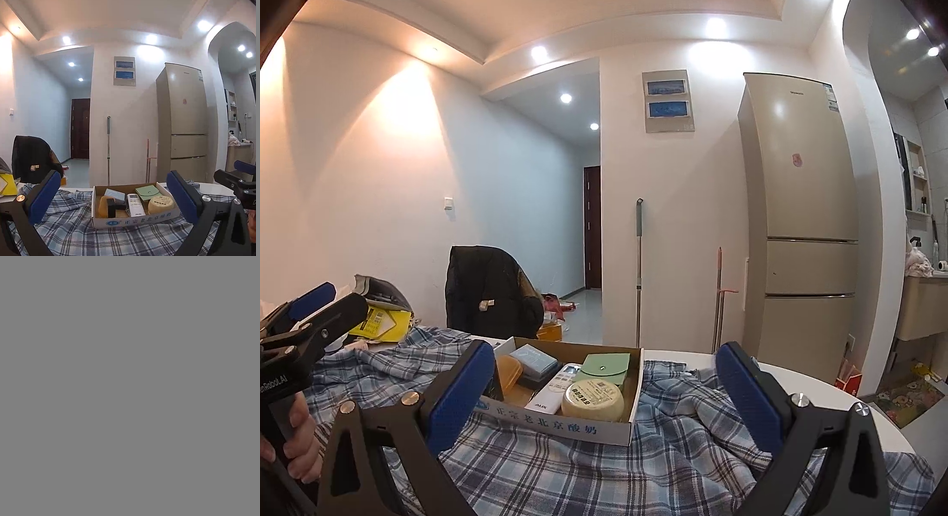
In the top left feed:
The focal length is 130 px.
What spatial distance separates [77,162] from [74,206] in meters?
3.747

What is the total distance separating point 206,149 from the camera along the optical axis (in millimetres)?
1289

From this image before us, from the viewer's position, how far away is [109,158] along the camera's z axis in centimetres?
163.7

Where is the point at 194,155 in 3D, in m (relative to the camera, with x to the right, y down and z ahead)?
(0.754, 0.293, 1.269)

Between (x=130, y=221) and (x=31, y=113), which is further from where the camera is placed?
(x=31, y=113)

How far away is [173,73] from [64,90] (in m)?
3.426

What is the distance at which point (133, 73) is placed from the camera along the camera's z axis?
1.768 meters

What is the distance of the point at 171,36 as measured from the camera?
1565mm

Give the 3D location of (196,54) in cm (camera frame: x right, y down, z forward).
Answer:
(121.5, -126.9, 171.0)

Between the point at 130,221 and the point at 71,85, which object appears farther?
the point at 71,85

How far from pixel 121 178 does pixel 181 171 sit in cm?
81.1

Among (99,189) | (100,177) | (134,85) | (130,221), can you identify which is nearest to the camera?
(130,221)

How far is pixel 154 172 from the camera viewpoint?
5.598ft

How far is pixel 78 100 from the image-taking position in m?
4.272

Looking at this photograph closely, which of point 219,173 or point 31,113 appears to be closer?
point 219,173

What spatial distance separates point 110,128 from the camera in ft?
5.572

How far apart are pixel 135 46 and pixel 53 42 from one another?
1417 millimetres

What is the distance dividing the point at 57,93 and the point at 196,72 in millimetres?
3331

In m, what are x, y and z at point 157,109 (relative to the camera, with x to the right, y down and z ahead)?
(0.424, -0.260, 1.772)

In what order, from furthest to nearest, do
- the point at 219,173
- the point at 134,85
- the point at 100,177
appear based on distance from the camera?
the point at 134,85, the point at 100,177, the point at 219,173

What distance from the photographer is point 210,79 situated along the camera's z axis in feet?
4.830

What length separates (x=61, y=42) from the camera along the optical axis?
1.572 meters

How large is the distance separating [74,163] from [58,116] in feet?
4.988
